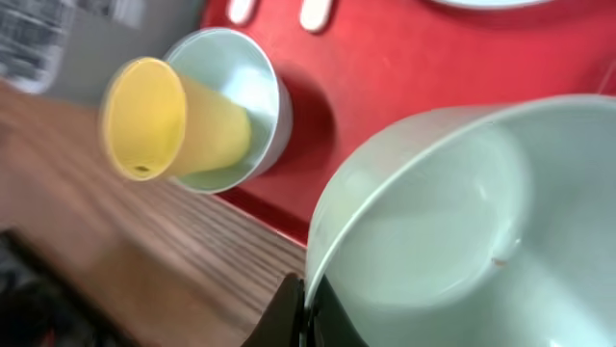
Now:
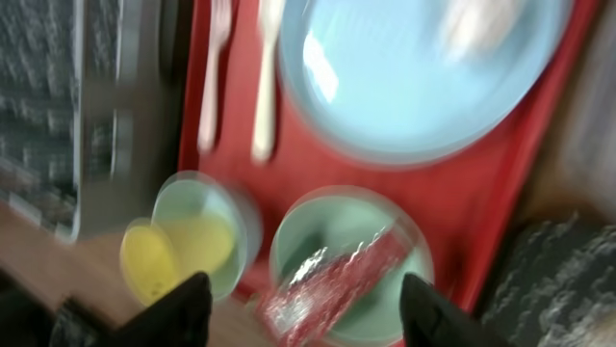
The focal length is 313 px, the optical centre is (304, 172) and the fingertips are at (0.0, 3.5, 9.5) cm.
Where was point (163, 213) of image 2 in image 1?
[178, 68]
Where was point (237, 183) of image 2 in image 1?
[275, 61]
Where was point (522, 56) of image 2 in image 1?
out of view
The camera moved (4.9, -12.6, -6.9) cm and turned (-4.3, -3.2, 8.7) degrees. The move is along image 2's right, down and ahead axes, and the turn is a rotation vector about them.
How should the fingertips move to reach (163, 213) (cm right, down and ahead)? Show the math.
Same point in image 1: (178, 68)
Lens distortion: small
With the camera's turn undone = (178, 68) rotated by (4.3, 3.2, -8.7) degrees = (179, 63)
Parallax in y = 63 − 213 = -150 px
Pixels from centre = 63 − 172 = -109 px
Depth = (focal length × move down − pixels from centre × move ahead) / parallax = (313 × (-12.6) − (-109) × (-6.9)) / (-150) = (-3943.8 − 752.1) / (-150) = -4695.9 / (-150) = 31.3 cm
Right of the camera ≈ -14.3 cm
Down from the camera ≈ 4.1 cm
Offset = (right, down, depth) − fingertips = (-14.3, 4.1, 31.3) − (0.0, 3.5, 9.5) = (-14.3, 0.6, 21.8) cm
Is that point where the fingertips would close? no
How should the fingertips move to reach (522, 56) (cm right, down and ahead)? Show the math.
Same point in image 1: out of view, so can't triangulate
Estimated depth ≈ 18.8 cm
Right of the camera = (x − centre x) × depth / focal length = (522 − 304) × 18.8 / 313 = 13.1 cm
Down from the camera = (y − centre y) × depth / focal length = (56 − 172) × 18.8 / 313 = -7.0 cm
Offset = (right, down, depth) − fingertips = (13.1, -7.0, 18.8) − (0.0, 3.5, 9.5) = (13.1, -10.5, 9.3) cm
Is that point where the fingertips would close? no
